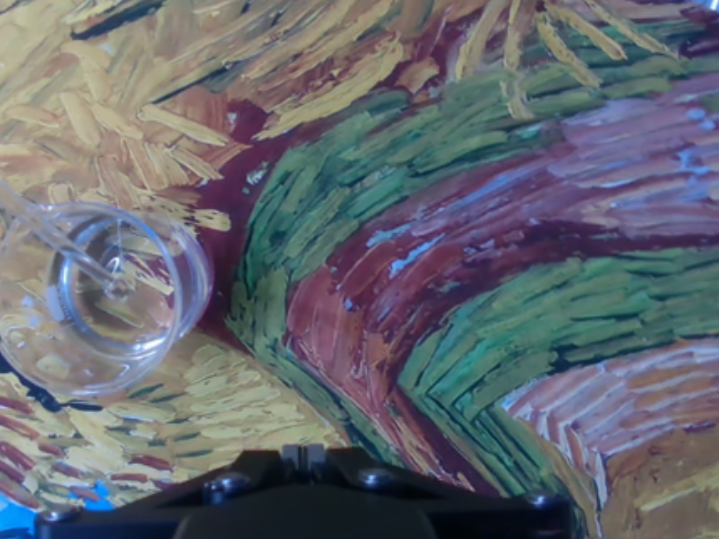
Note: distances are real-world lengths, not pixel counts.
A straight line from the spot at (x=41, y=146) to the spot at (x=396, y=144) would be 222 mm long.
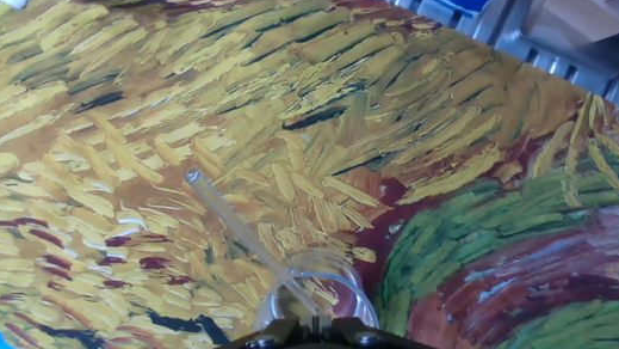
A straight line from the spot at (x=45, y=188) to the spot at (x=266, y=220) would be 206 mm long.
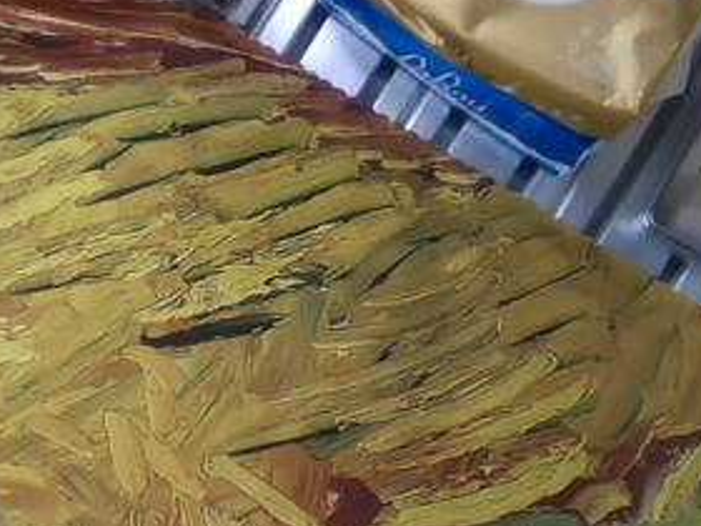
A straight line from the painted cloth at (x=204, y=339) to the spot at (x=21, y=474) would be 100 mm long.
